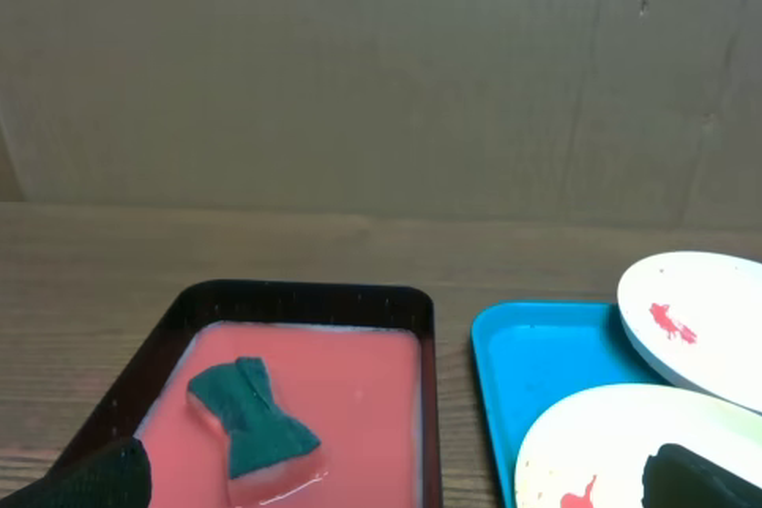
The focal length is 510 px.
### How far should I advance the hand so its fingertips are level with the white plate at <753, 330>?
27.3 cm

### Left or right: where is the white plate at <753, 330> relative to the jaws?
right

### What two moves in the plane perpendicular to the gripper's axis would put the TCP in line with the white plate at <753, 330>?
right: 27.8 cm / down: 13.6 cm

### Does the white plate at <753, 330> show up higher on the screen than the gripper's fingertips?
yes

